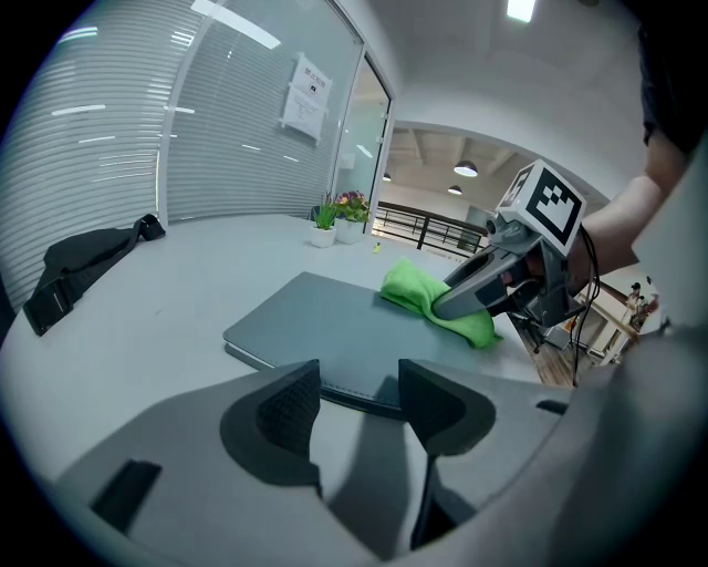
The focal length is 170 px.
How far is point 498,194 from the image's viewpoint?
8.717 feet

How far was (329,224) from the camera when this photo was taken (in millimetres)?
397

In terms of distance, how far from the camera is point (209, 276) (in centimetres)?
19.8

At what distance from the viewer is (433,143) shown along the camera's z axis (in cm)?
271.9

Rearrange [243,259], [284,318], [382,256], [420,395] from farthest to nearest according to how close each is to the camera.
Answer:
[382,256]
[243,259]
[284,318]
[420,395]

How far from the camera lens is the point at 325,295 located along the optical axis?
0.631 feet

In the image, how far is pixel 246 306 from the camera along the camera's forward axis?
0.16 m

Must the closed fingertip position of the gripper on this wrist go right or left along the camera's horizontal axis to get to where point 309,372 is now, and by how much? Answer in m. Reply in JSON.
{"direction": "left", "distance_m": 0.031}

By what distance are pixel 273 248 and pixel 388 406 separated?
14.00 inches

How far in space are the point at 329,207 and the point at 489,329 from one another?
39.3 centimetres

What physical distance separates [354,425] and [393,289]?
0.429 ft

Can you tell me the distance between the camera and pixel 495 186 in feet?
8.61

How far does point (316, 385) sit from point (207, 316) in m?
0.14

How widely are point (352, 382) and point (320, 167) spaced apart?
1.30 meters

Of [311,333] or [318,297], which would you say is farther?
[318,297]

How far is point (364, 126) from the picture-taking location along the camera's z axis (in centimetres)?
133.9

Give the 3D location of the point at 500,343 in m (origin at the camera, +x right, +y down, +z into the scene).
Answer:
(0.190, 0.083, 0.171)

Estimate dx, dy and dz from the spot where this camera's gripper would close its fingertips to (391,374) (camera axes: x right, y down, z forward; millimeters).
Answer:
(18, 15, 0)

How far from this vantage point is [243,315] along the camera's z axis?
150 mm

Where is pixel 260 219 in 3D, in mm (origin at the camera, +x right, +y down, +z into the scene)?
(-411, -263, 641)

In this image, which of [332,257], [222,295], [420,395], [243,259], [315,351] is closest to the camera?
[420,395]

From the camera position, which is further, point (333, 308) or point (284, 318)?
point (333, 308)

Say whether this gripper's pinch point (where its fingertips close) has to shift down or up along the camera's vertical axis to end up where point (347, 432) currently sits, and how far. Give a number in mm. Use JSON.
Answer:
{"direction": "down", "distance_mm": 37}

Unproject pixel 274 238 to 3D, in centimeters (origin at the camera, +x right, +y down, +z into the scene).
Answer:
(-21.4, -11.1, 41.0)

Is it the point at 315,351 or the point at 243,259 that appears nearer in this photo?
the point at 315,351

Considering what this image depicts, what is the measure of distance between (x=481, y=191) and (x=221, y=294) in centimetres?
430.9

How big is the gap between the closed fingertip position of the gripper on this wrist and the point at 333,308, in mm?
73
